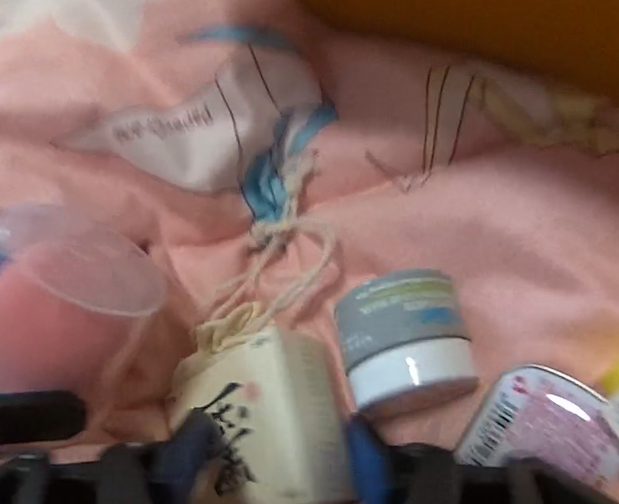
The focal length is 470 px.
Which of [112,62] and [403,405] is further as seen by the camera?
[112,62]

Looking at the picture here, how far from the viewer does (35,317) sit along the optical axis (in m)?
0.120

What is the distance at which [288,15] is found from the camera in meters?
0.190

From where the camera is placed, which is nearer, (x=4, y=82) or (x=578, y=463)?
(x=578, y=463)

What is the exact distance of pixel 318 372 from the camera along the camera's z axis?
0.475ft

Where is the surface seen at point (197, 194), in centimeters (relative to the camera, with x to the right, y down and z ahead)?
(-4.6, -2.4, 19.4)

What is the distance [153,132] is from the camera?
186mm

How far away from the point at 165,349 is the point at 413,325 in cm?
9.5

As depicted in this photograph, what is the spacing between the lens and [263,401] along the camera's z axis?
13.2cm

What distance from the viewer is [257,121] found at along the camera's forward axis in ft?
0.624

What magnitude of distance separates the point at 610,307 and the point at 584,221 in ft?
0.094

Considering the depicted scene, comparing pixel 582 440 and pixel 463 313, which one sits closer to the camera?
pixel 582 440

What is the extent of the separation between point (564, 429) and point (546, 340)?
31 mm

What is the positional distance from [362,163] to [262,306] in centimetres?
6.8

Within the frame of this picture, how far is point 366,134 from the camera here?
18.9 cm

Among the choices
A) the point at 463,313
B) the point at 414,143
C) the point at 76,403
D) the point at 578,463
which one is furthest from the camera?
the point at 414,143

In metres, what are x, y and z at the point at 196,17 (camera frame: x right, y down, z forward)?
(-0.045, -0.099, 0.181)

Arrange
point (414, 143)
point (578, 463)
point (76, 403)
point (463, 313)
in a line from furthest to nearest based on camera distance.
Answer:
point (414, 143), point (463, 313), point (76, 403), point (578, 463)

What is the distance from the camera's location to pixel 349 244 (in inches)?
7.08

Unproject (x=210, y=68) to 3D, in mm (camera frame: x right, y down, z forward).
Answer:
(-39, -76, 184)

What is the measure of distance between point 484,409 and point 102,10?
9.03 inches

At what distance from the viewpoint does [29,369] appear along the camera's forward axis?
12.0cm

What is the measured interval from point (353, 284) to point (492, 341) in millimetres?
56
